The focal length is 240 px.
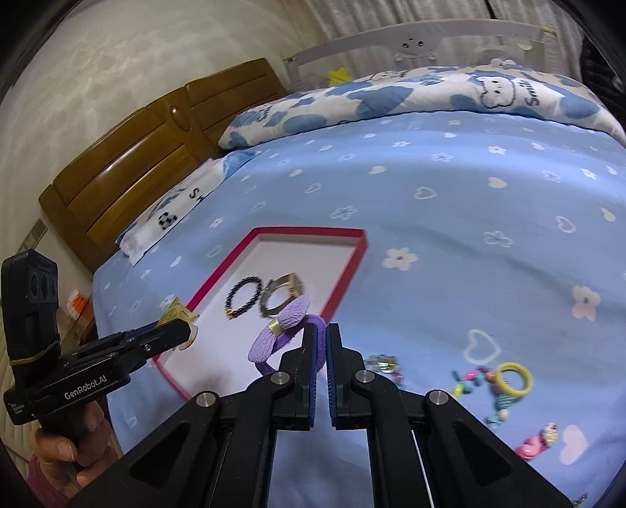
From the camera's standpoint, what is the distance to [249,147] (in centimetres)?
113.2

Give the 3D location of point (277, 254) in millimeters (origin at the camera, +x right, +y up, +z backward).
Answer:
(-64, 21, -385)

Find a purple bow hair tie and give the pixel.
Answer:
[281, 330]

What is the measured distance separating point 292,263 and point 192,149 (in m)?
1.19

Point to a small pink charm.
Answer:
(535, 444)

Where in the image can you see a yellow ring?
(512, 377)

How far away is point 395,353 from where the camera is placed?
207 mm

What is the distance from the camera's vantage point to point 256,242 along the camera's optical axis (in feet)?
1.40

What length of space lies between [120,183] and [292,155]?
0.89m

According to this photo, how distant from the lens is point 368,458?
5.64 inches

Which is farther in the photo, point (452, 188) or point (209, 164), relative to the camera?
point (209, 164)

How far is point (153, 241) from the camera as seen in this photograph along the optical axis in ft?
2.33

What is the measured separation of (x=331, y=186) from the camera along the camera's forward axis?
0.49 meters

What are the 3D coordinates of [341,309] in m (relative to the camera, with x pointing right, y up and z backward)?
(0.027, -0.046, -0.269)

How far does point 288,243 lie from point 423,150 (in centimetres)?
37.9

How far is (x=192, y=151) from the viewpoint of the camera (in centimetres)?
109.6

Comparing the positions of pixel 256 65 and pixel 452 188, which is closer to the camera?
pixel 452 188

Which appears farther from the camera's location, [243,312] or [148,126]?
[148,126]

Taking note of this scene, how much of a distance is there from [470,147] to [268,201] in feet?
1.63

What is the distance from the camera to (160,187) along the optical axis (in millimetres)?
1005
